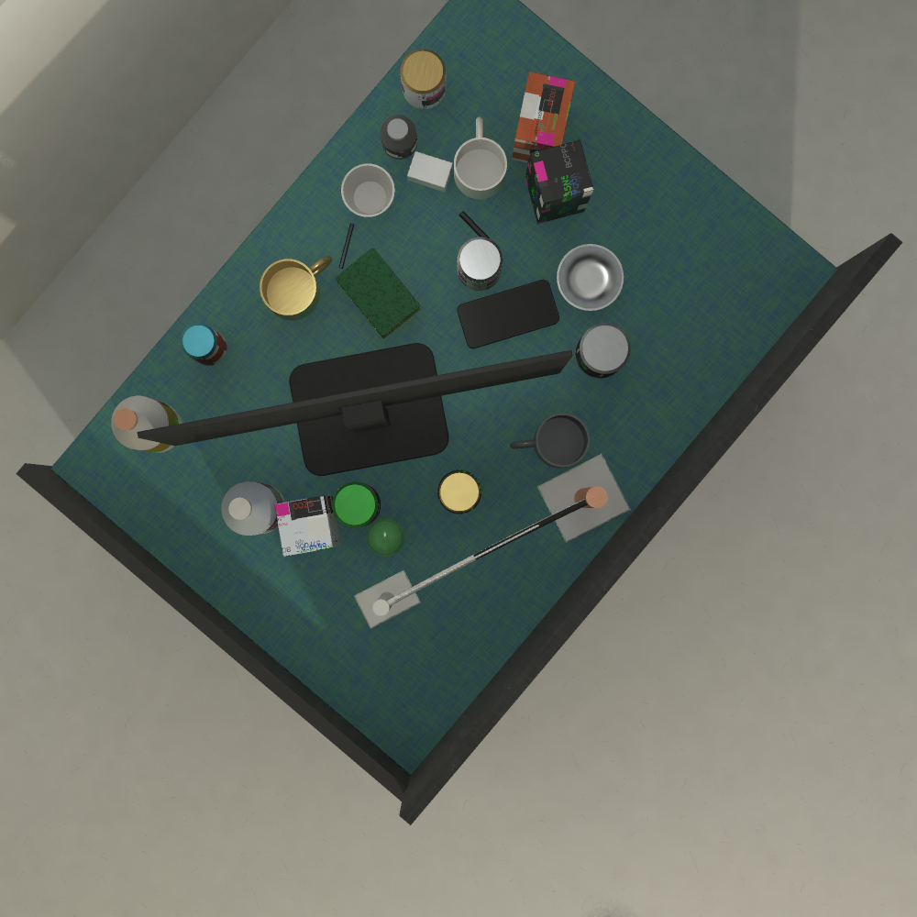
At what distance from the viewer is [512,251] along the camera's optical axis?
310.7 centimetres

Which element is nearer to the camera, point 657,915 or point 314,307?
point 314,307

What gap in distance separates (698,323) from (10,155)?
1.04 metres

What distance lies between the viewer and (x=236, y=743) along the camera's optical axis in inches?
145.71

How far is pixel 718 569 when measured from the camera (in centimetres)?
370.9

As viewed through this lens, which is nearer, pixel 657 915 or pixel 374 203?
pixel 374 203

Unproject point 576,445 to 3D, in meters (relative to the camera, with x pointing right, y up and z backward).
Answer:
(0.176, 0.020, -3.096)

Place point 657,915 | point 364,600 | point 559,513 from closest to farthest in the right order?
1. point 559,513
2. point 364,600
3. point 657,915

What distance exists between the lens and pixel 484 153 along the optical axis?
310.6 cm

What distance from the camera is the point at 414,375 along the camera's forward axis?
10.146 ft

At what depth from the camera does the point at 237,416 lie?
105.05 inches

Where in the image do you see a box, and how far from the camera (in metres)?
(542, 115), 2.933 metres

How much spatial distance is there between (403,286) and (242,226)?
74.3 centimetres

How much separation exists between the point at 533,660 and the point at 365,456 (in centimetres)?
50.0

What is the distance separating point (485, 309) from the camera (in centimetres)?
309.7

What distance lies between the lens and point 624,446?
3.10 meters

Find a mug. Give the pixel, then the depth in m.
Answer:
(558, 440), 3.096 m

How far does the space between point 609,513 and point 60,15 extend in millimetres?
1063

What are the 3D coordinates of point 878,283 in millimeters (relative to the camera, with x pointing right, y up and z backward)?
(754, 314, -3721)
